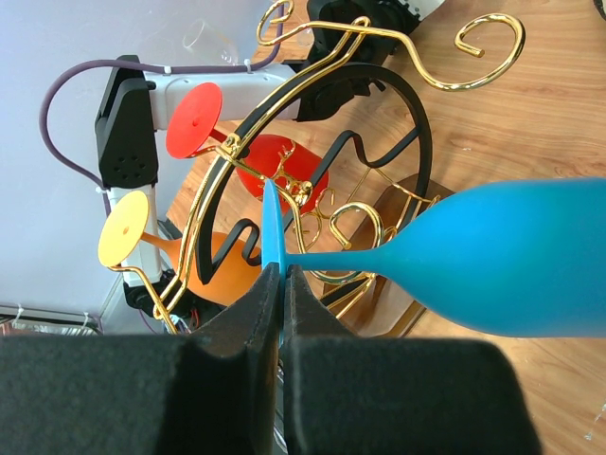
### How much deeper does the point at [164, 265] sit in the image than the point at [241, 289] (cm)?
It's 20.9 cm farther away.

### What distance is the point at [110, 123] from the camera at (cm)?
It's 39.1 cm away.

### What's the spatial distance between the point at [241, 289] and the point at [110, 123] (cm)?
~22.9 cm

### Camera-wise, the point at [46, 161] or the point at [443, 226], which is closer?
Should be the point at [443, 226].

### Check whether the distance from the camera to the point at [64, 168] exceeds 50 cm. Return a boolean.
True

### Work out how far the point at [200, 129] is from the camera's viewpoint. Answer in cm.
Maybe 32.0 cm.

